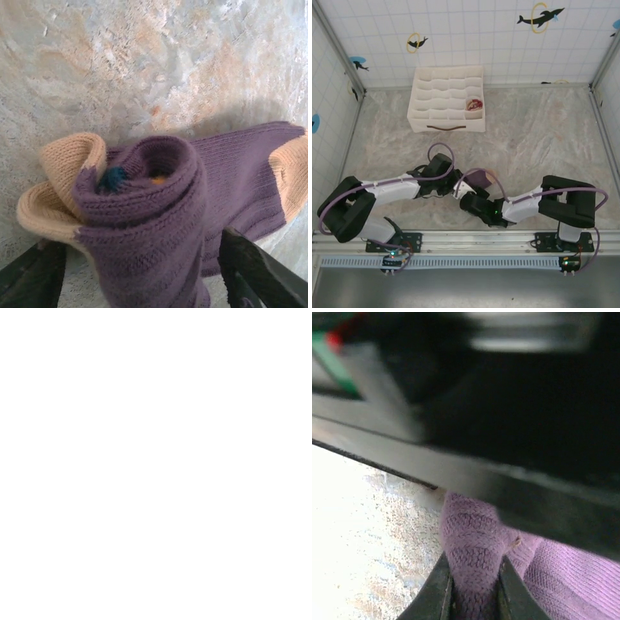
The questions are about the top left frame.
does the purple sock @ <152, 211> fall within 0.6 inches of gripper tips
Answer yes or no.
No.

